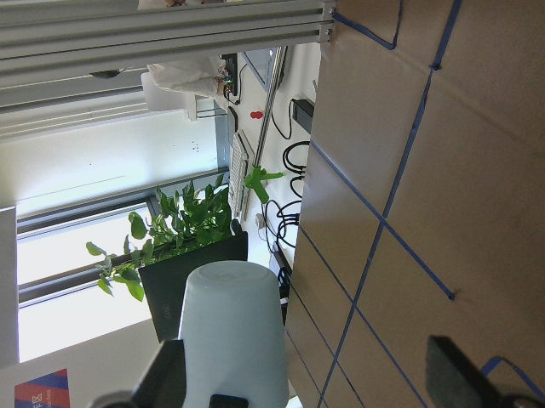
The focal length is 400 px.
Prompt: Depth-wise, the spot at column 270, row 28 or the spot at column 333, row 390: which comes first?
(1) the spot at column 270, row 28
(2) the spot at column 333, row 390
Response: 1

Prompt: What's the depth of the spot at column 359, row 36 in this frame?
(1) 22 in
(2) 12 in
Response: 1

Prompt: Which has more distance from the camera: the spot at column 304, row 252 or the spot at column 197, row 48?
(1) the spot at column 304, row 252
(2) the spot at column 197, row 48
Response: 1

